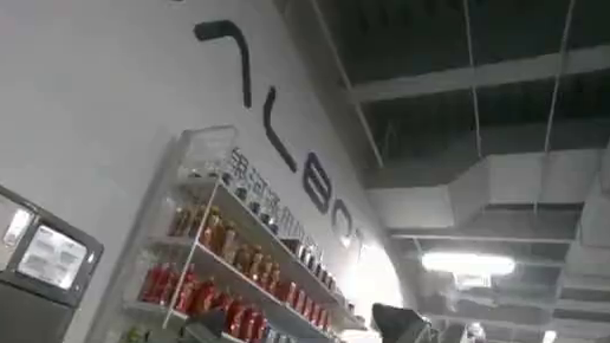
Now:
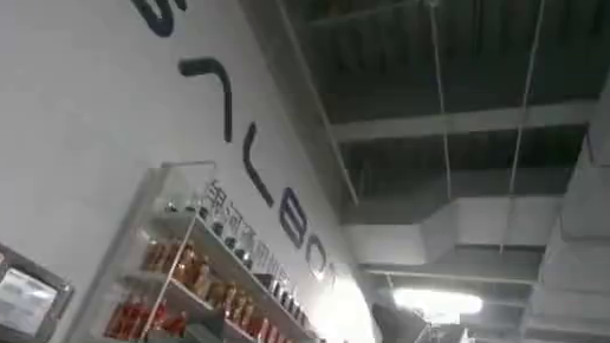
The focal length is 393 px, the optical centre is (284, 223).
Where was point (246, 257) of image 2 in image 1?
[271, 222]
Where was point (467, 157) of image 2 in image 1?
[498, 112]
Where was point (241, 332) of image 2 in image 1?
[269, 296]
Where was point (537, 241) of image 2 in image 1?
[574, 199]
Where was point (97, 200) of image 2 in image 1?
[122, 169]
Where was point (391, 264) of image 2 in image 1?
[419, 227]
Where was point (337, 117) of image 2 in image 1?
[359, 77]
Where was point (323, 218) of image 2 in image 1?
[347, 182]
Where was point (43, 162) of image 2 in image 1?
[67, 133]
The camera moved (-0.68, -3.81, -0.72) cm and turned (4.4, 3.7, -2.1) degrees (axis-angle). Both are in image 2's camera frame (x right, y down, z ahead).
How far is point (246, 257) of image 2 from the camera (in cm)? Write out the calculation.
Same point in image 1: (271, 222)
Lens distortion: small
Without the rotation = (271, 222) rotated by (-4.4, -3.7, 2.1) degrees = (245, 251)
Disparity in y = 251 − 257 = -6 px, too small to triangulate
Estimated depth ≈ 230.3 cm
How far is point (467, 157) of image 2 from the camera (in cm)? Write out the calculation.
Same point in image 1: (498, 112)
Lens distortion: small
Without the rotation = (498, 112) rotated by (-4.4, -3.7, 2.1) degrees = (466, 154)
Disparity in y = 154 − 157 = -3 px, too small to triangulate
Estimated depth ≈ 469.4 cm
